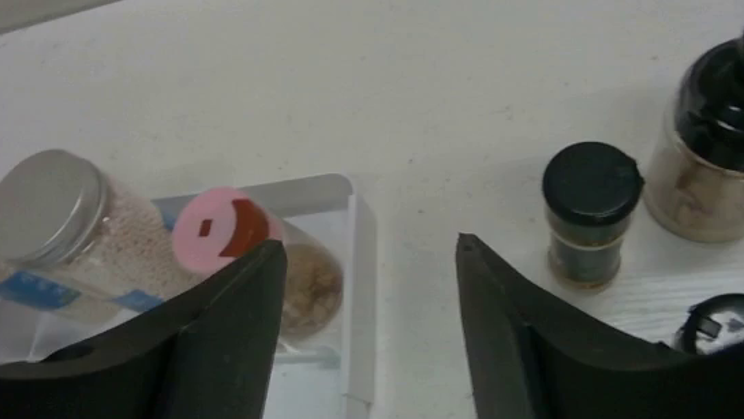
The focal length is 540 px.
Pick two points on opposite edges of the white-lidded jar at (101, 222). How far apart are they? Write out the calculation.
Real size ≈ 5.6 cm
Edges: (75, 287), (118, 183)
Size in pixels = √((118 − 75)² + (287 − 183)²) = 113 px
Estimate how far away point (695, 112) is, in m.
0.227
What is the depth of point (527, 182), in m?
0.351
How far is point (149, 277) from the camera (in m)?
0.289
